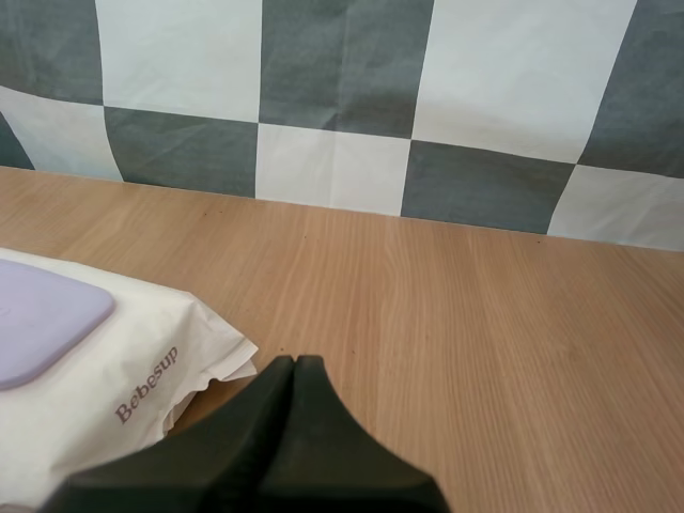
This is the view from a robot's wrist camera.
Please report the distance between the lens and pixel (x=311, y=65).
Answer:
397 millimetres, roughly.
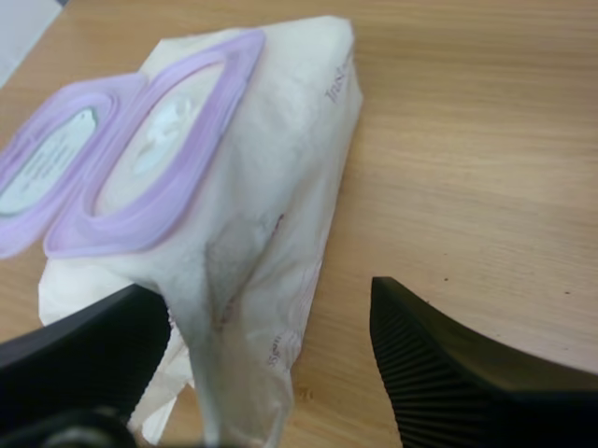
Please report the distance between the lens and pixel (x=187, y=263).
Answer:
102 millimetres, roughly.
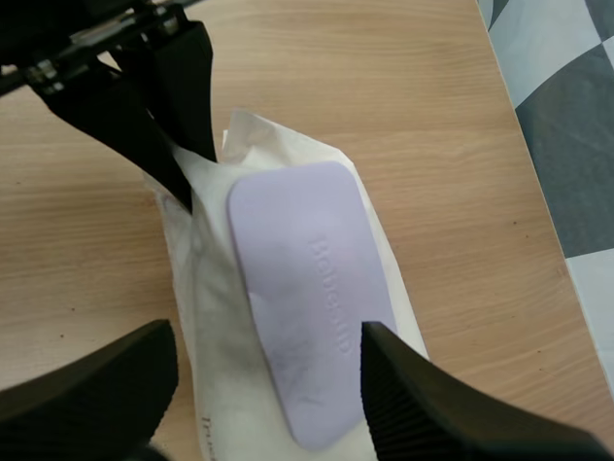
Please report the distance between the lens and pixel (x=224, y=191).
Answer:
151 millimetres, roughly.
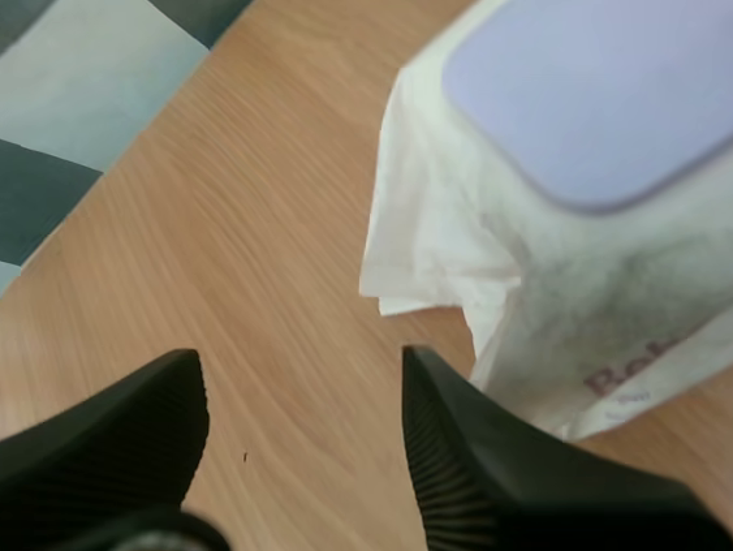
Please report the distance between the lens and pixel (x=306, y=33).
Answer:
288 millimetres, roughly.
